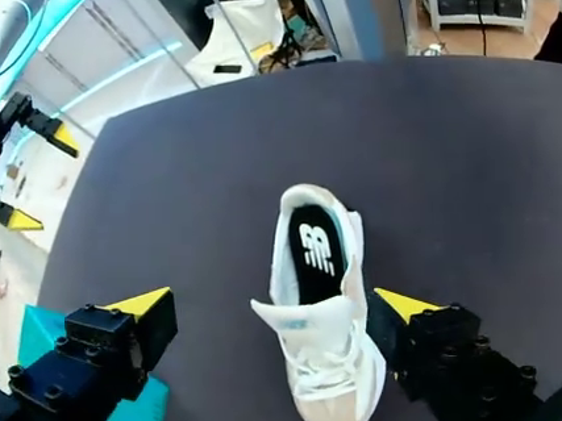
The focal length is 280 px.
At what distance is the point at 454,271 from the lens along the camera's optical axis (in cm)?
28.5

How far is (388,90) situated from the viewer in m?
0.425

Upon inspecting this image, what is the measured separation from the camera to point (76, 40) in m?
2.570

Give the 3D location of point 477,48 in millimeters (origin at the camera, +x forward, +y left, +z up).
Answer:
(1198, -1250, 980)

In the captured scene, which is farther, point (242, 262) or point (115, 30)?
point (115, 30)

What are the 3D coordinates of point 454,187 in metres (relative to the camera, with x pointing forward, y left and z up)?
(0.323, -0.234, 0.026)

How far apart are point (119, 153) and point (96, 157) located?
0.151 meters

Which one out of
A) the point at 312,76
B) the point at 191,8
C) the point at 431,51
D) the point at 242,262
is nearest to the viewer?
the point at 242,262

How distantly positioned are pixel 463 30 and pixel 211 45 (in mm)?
1680

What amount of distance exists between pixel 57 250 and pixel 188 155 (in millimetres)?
568

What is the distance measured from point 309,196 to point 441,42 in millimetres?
1785

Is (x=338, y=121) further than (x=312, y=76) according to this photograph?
No

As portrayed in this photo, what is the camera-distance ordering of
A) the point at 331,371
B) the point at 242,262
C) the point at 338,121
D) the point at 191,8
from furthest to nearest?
the point at 191,8, the point at 338,121, the point at 242,262, the point at 331,371

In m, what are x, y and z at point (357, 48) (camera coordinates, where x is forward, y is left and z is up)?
(0.724, -0.238, 0.491)

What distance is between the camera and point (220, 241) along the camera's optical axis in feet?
1.425

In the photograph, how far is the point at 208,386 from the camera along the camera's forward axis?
1.112 feet

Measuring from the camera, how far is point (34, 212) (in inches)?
111.89

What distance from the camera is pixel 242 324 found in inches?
14.31

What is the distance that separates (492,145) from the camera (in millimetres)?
315

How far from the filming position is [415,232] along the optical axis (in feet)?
1.065

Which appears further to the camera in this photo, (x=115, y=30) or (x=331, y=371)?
(x=115, y=30)

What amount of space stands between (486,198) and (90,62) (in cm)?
463.2

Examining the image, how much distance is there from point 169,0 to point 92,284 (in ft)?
5.969
